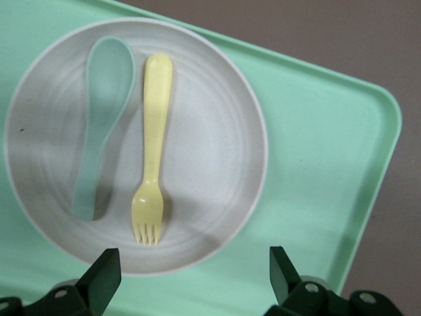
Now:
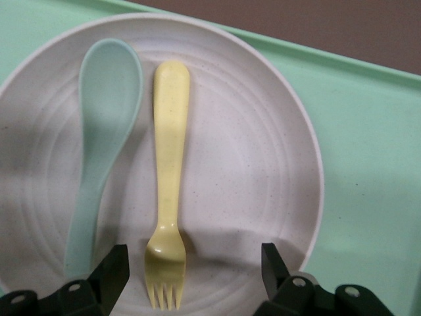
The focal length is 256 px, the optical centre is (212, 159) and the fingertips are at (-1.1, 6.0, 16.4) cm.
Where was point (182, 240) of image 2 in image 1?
[161, 194]
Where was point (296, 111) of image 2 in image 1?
[250, 100]
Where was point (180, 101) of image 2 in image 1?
[164, 86]
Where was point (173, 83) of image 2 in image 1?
[159, 72]
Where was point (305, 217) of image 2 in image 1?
[254, 182]
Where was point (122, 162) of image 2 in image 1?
[118, 132]
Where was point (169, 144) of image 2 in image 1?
[154, 120]
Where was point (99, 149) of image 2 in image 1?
[100, 120]
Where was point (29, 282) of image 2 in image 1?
[46, 216]
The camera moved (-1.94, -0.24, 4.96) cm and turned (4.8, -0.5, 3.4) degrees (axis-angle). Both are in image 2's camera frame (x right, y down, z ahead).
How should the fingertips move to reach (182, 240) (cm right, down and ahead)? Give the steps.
In image 1: (161, 194)
Lens distortion: small
Without the rotation = (161, 194) rotated by (-4.8, 0.5, -3.4) degrees = (165, 219)
Shift in y = 219 - 240 = -21 px
Pixels from centre = 219 - 159 = 60 px
Depth = (focal length * move down - pixels from centre * move ahead) / shift = (256 * (-0.24) - 60 * 4.96) / (-21) = (-61.44 - 297.6) / (-21) = -359.04 / (-21) = 17.1 cm
Right of the camera = (x - centre x) * depth / focal length = (182 - 212) * 17.1 / 256 = -2.0 cm
Down from the camera = (y - centre y) * depth / focal length = (240 - 159) * 17.1 / 256 = 5.4 cm
From the fingertips = (right, down, depth) - fingertips = (-2.0, 5.4, 17.1) - (-1.1, 6.0, 16.4) = (-0.9, -0.6, 0.7) cm
Would the fingertips close on that exact spot? maybe
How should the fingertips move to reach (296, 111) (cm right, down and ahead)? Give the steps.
In image 1: (250, 100)
Lens distortion: small
Without the rotation = (250, 100) rotated by (-4.8, 0.5, -3.4) degrees = (249, 120)
Shift in x = 249 - 296 = -47 px
Pixels from centre = 249 - 212 = 37 px
Depth = (focal length * move right - pixels from centre * move ahead) / shift = (256 * (-1.94) - 37 * 4.96) / (-47) = (-496.64 - 183.52) / (-47) = -680.16 / (-47) = 14.5 cm
Right of the camera = (x - centre x) * depth / focal length = (296 - 212) * 14.5 / 256 = 4.8 cm
Down from the camera = (y - centre y) * depth / focal length = (111 - 159) * 14.5 / 256 = -2.7 cm
From the fingertips = (right, down, depth) - fingertips = (4.8, -2.7, 14.5) - (-1.1, 6.0, 16.4) = (5.9, -8.7, -1.9) cm
Would the fingertips close on that exact spot? no
